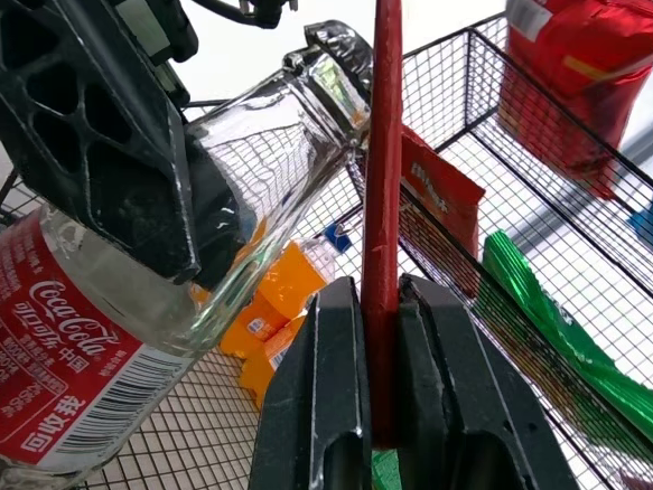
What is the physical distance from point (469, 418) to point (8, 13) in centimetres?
9.0

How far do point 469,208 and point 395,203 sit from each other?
0.192m

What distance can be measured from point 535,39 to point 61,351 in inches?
16.03

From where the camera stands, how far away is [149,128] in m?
0.069

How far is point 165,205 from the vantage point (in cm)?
7.2

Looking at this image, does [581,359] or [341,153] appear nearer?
[341,153]

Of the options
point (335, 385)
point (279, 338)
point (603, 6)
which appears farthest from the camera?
point (279, 338)

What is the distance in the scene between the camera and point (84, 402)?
0.098 m

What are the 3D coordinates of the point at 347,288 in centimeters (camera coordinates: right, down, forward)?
(0.4, 0.8, 8.5)

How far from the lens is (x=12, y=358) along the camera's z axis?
0.093 meters

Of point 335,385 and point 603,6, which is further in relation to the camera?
point 603,6

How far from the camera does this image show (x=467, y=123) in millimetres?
572

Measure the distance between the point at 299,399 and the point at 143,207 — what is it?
0.039m

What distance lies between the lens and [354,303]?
8.1cm

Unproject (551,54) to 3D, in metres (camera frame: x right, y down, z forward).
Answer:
(0.184, -0.157, 0.358)

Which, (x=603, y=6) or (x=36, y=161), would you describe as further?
(x=603, y=6)

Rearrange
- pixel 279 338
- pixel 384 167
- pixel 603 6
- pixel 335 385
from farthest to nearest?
pixel 279 338 → pixel 603 6 → pixel 384 167 → pixel 335 385

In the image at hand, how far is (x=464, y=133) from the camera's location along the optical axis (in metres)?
0.574

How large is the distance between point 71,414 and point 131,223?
2.18 inches

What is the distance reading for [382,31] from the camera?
0.100 metres

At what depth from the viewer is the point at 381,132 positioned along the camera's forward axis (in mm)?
93

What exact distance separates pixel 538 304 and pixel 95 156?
0.218m

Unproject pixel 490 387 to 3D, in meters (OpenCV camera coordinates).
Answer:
(0.024, 0.021, 0.063)
